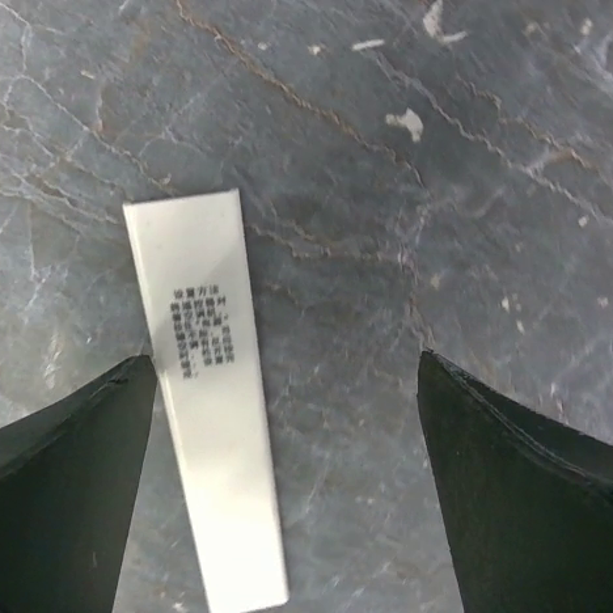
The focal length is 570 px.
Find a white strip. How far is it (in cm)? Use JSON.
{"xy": [186, 229], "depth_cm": 14.6}
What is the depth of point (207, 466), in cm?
17.7
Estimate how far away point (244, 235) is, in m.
0.151
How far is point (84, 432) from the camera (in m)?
0.099
